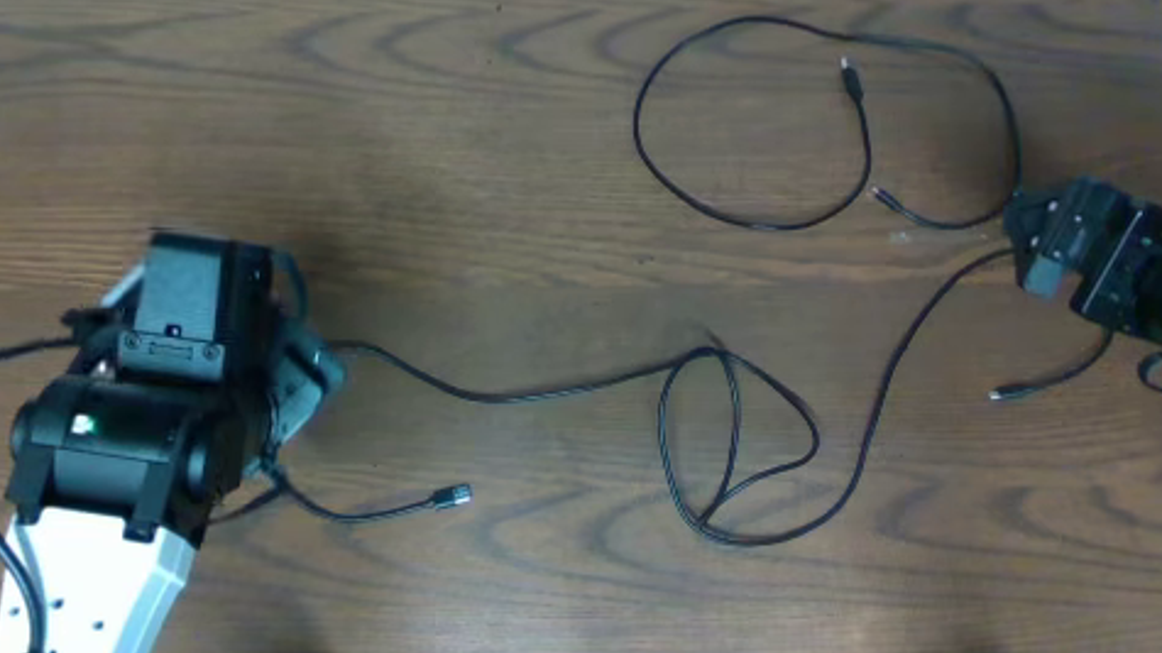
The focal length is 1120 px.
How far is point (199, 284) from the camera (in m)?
0.516
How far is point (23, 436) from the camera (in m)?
0.476
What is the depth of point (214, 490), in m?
0.489
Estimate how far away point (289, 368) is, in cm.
64.5
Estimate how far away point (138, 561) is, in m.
0.444
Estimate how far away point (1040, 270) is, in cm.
60.7
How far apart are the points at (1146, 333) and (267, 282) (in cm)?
46.6
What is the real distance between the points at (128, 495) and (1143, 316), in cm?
51.2
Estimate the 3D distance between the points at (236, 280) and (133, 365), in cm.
6.2
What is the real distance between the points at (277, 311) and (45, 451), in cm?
22.5
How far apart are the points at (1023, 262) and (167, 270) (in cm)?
45.3
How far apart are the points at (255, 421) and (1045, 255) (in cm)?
42.9
